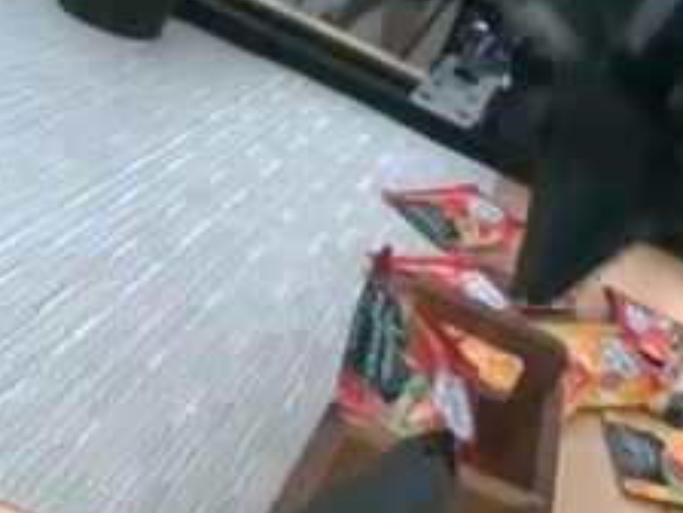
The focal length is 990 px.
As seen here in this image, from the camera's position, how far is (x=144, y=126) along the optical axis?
57.7cm

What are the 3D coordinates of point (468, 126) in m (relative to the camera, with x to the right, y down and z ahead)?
(0.097, -0.098, 0.748)

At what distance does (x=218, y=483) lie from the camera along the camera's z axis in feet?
1.140

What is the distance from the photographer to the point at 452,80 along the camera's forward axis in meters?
0.806

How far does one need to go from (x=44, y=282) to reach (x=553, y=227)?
0.203 meters

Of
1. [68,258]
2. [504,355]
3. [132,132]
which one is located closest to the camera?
[504,355]

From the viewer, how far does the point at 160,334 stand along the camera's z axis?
1.359ft

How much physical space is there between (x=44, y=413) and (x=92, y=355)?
4.0 cm

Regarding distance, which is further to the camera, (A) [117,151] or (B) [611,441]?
(A) [117,151]

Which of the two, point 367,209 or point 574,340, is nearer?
point 574,340

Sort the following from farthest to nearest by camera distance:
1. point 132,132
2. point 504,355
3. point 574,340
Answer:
point 132,132
point 574,340
point 504,355

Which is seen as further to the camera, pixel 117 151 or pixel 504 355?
pixel 117 151

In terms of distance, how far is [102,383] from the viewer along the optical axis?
376 mm

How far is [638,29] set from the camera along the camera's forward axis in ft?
1.039

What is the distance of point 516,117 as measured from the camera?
754 millimetres

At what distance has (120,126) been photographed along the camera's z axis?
565mm

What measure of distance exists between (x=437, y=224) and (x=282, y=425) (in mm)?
228

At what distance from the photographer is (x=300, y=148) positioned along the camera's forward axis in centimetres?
63.3

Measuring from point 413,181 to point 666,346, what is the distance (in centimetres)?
20.1

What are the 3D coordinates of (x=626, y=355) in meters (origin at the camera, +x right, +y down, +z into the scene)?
(0.155, 0.055, 0.524)

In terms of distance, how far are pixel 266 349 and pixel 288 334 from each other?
0.020 meters

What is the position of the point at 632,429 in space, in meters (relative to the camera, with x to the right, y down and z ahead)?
(0.141, 0.085, 0.465)

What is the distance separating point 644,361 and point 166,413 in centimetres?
27.3
